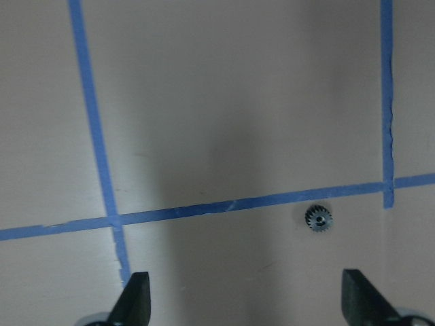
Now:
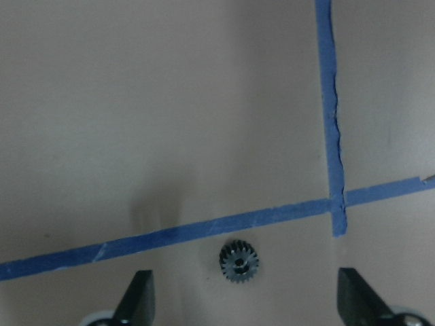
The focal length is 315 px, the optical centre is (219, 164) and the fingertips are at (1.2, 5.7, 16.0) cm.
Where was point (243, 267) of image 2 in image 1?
[321, 222]
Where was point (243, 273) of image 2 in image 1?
[322, 226]
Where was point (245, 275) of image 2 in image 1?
[322, 227]
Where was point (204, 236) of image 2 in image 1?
[296, 201]
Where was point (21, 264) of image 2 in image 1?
[184, 209]
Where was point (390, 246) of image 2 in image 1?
[425, 219]
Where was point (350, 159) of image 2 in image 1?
[399, 157]
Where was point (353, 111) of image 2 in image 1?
[403, 124]
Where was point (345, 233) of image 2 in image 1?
[392, 207]
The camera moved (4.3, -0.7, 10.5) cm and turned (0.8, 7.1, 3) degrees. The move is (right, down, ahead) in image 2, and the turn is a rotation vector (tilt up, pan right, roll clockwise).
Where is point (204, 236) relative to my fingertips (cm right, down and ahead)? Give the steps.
Same point in image 1: (296, 201)
Lens distortion: small
Corrected for the turn = (296, 201) rotated by (-0.8, -7.1, -3) degrees = (258, 202)
Disparity in x = 258 - 204 = 54 px
Pixels from centre = 258 - 219 = 39 px
Depth = (focal length · move right - pixels from centre · move ahead) / disparity = (315 · 4.3 - 39 · 10.5) / 54 = (1354.5 - 409.5) / 54 = 945 / 54 = 17.5 cm
Right of the camera = (x - centre x) · depth / focal length = (204 - 219) · 17.5 / 315 = -0.8 cm
Down from the camera = (y - centre y) · depth / focal length = (236 - 164) · 17.5 / 315 = 4.0 cm
Offset = (right, down, depth) - fingertips = (-0.8, 4.0, 17.5) - (1.2, 5.7, 16.0) = (-2.0, -1.7, 1.5) cm
Would the fingertips close on that exact spot? no
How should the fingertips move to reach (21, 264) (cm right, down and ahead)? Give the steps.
Same point in image 1: (184, 209)
Lens distortion: small
Corrected for the turn = (184, 209) rotated by (-0.8, -7.1, -3) degrees = (146, 217)
Disparity in x = 146 - 21 = 125 px
Pixels from centre = 146 - 219 = -73 px
Depth = (focal length · move right - pixels from centre · move ahead) / disparity = (315 · 4.3 - (-73) · 10.5) / 125 = (1354.5 - (-766.5)) / 125 = 2121 / 125 = 17.0 cm
Right of the camera = (x - centre x) · depth / focal length = (21 - 219) · 17.0 / 315 = -10.7 cm
Down from the camera = (y - centre y) · depth / focal length = (264 - 164) · 17.0 / 315 = 5.4 cm
Offset = (right, down, depth) - fingertips = (-10.7, 5.4, 17.0) - (1.2, 5.7, 16.0) = (-11.9, -0.3, 1.0) cm
Would the fingertips close on that exact spot? no
